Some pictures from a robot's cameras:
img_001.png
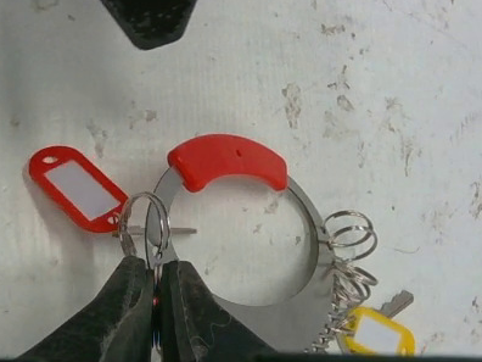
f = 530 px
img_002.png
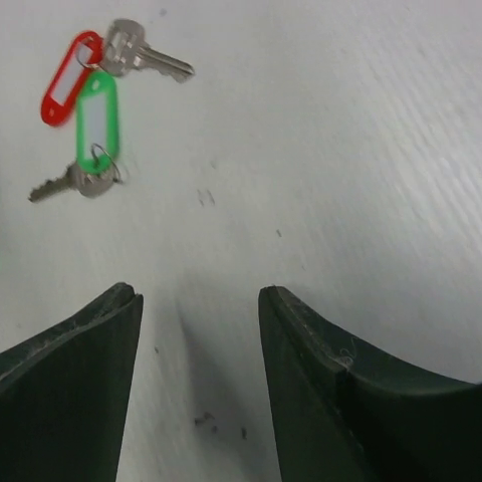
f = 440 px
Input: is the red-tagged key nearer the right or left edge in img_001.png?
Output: Left.
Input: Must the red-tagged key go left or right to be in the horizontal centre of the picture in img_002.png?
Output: Right.
